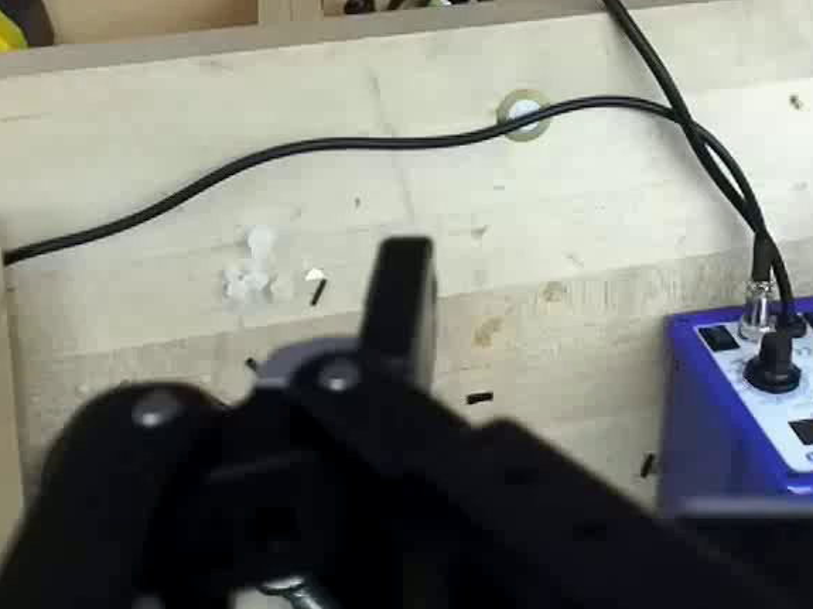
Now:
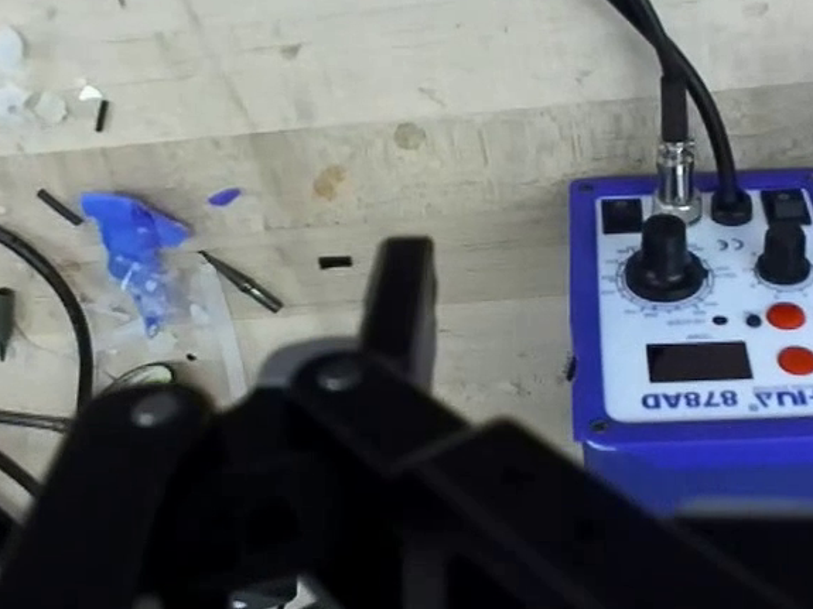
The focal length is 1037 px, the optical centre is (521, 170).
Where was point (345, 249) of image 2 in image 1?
[490, 386]
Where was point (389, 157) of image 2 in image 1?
[536, 309]
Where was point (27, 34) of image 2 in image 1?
[277, 230]
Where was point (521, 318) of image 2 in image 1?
[614, 430]
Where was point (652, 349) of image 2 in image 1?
[793, 424]
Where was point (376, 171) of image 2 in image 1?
[525, 321]
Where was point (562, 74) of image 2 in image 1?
[667, 238]
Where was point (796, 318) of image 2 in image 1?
out of view
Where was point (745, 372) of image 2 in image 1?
out of view
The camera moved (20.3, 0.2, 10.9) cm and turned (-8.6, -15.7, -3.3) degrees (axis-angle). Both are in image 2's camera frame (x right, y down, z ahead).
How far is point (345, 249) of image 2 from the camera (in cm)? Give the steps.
In image 1: (490, 386)
Lens distortion: small
With the camera's turn undone = (490, 386) rotated by (8.6, 15.7, 3.3) degrees = (769, 236)
Shift in x = 769 - 345 = 424 px
Pixels from centre = 769 - 521 = 248 px
Depth = (focal length × move right - pixels from centre × move ahead) / shift = (1037 × 20.3 - 248 × 10.9) / 424 = (21051.1 - 2703.2) / 424 = 18347.9 / 424 = 43.3 cm
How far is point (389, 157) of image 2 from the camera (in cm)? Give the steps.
In image 1: (536, 309)
Lens distortion: small
With the camera's turn undone = (536, 309) rotated by (8.6, 15.7, 3.3) degrees = (824, 163)
Shift in x = 824 - 389 = 435 px
Pixels from centre = 824 - 521 = 303 px
Depth = (focal length × move right - pixels from centre × move ahead) / shift = (1037 × 20.3 - 303 × 10.9) / 435 = (21051.1 - 3302.7) / 435 = 17748.4 / 435 = 40.8 cm
